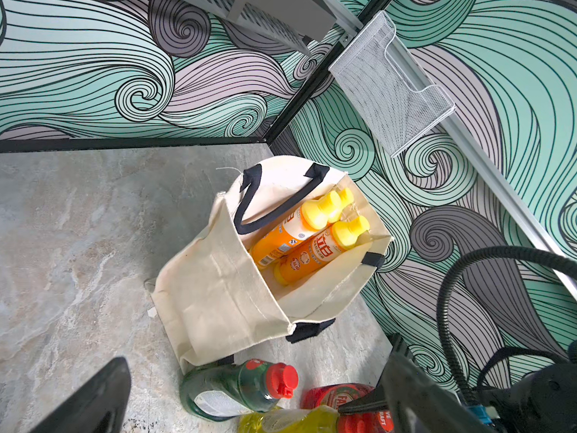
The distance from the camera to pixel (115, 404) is 8 centimeters.
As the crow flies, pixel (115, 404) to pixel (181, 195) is 50 centimeters.
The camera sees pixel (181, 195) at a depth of 53 centimeters.
